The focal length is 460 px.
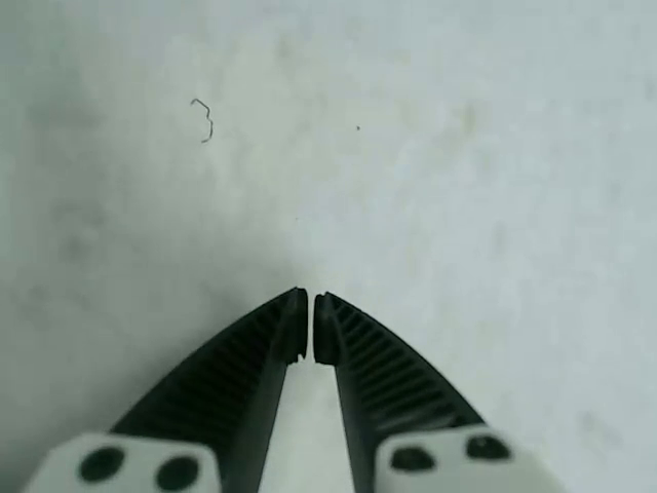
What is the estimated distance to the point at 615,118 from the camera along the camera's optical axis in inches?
6.20

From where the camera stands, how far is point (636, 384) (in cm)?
15.2

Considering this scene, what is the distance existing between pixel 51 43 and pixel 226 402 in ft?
0.392

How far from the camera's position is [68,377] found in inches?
5.22

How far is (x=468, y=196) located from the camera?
15.0 cm

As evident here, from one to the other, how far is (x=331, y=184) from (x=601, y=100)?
0.316ft

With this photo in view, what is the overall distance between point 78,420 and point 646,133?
0.658ft

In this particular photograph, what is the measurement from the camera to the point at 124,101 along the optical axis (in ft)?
0.461

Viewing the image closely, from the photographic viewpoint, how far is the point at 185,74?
0.470 feet

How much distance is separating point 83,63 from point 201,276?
2.87 inches

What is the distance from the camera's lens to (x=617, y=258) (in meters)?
0.154

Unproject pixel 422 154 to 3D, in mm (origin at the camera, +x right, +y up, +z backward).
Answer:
(32, 27, -149)

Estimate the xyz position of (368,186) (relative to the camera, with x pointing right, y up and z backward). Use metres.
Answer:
(0.014, 0.017, -0.147)

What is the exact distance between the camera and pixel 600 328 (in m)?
0.152

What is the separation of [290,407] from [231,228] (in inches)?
2.20

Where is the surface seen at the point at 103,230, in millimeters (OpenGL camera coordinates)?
(-64, 3, -137)

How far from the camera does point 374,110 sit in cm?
14.9

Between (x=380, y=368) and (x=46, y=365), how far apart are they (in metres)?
0.096
